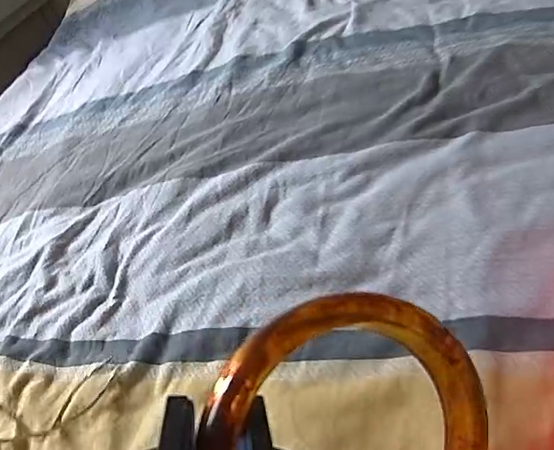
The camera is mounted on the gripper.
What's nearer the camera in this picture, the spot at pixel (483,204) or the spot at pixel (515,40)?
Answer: spot at pixel (483,204)
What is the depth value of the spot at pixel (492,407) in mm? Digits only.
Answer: 241
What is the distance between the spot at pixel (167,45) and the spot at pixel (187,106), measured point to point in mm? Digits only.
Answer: 290
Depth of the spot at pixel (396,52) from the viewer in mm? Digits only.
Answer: 562
